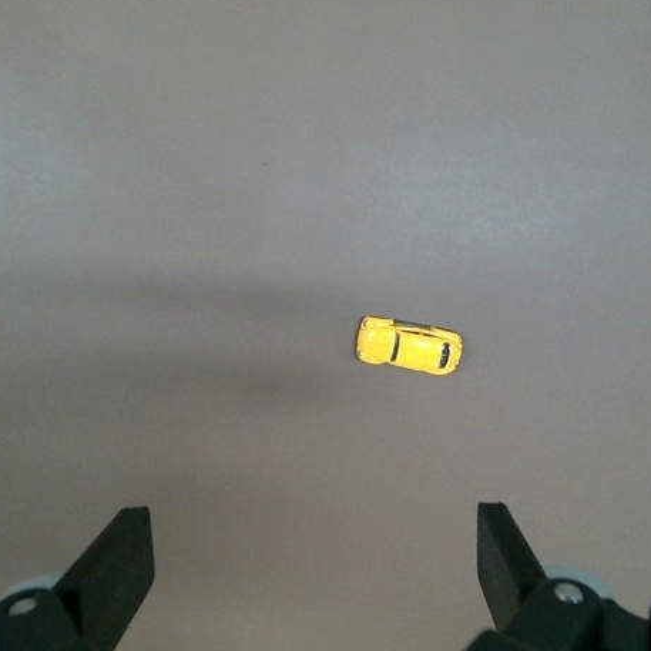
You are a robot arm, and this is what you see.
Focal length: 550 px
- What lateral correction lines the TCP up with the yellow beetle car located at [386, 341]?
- right by 4.8 centimeters
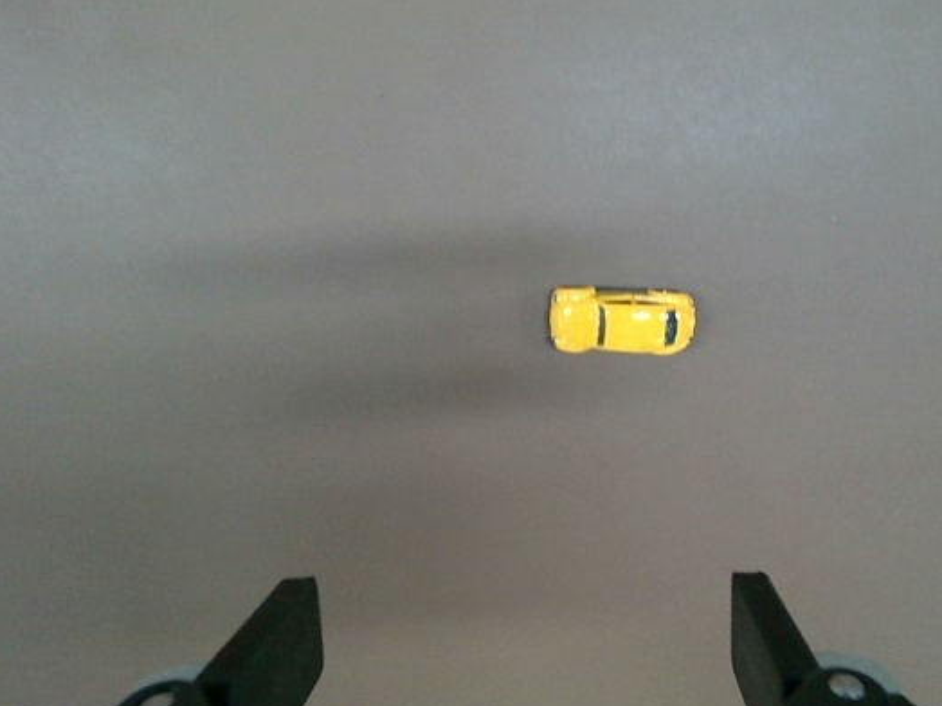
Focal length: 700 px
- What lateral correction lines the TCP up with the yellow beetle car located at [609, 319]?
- right by 3.9 centimeters
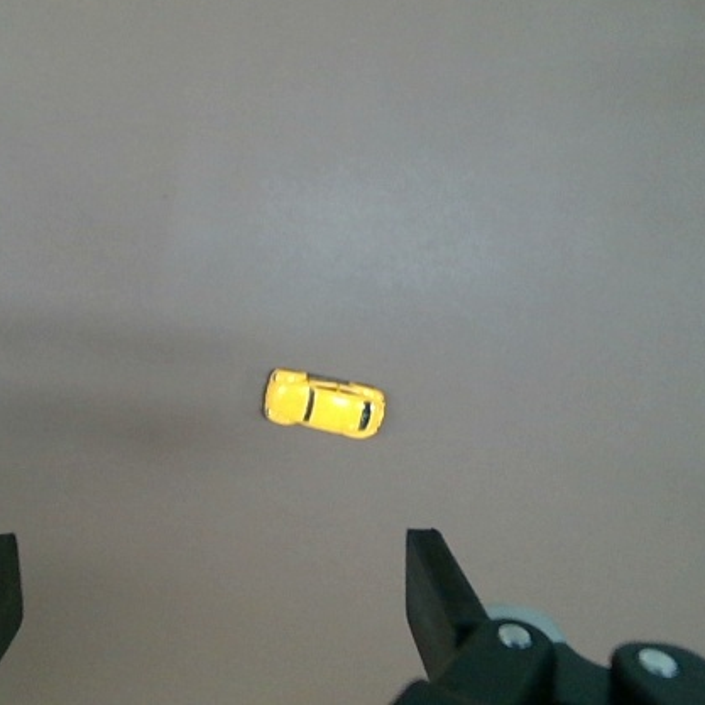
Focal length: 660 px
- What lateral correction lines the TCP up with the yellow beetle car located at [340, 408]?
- right by 8.6 centimeters
